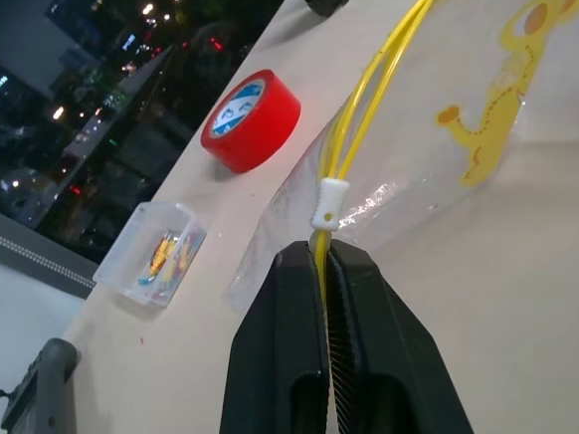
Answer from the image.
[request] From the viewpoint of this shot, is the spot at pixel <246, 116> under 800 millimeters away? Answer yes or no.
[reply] Yes
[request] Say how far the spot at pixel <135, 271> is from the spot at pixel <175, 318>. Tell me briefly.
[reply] roughly 120 millimeters
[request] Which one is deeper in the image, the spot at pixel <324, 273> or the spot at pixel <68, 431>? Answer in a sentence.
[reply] That would be the spot at pixel <68, 431>.
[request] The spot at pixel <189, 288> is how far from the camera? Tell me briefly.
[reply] Roughly 363 millimeters from the viewpoint.
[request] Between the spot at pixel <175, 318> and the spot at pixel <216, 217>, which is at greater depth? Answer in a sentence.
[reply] The spot at pixel <216, 217> is more distant.
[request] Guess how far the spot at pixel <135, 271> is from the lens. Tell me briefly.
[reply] About 440 millimeters.
